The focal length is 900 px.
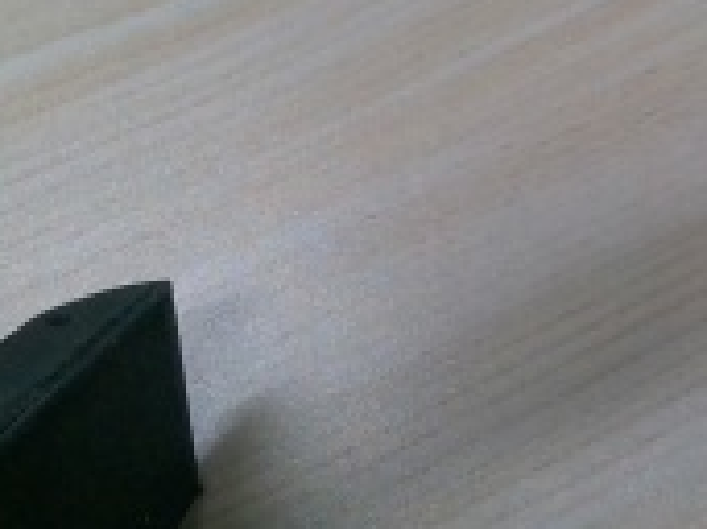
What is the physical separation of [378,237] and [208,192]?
0.076 ft

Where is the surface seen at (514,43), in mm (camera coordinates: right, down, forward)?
(22, -31, 122)

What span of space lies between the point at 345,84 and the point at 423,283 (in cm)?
3.2

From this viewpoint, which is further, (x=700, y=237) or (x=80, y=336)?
(x=700, y=237)

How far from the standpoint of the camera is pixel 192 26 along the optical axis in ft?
0.437

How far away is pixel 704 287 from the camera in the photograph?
0.101 m

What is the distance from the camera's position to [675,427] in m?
0.095

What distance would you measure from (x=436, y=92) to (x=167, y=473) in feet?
0.198

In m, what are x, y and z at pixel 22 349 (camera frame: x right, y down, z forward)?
(-0.026, 0.007, 0.079)

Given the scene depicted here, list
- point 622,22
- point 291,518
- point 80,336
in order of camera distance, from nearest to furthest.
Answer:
point 80,336 → point 291,518 → point 622,22

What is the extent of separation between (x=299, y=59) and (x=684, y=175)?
55 mm

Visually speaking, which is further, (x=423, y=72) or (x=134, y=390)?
(x=423, y=72)

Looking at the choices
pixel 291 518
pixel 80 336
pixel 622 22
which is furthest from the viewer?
pixel 622 22

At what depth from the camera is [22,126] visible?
0.428 ft

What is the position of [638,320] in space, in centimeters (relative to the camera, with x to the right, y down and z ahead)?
(3.3, 0.7, 10.1)

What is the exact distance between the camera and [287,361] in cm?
10.8

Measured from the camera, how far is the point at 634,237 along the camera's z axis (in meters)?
0.106

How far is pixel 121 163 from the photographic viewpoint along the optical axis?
0.410 feet

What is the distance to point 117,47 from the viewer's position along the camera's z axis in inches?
5.27

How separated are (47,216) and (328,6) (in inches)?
1.84

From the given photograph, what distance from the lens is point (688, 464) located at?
93 millimetres

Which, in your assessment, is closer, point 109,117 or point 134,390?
point 134,390
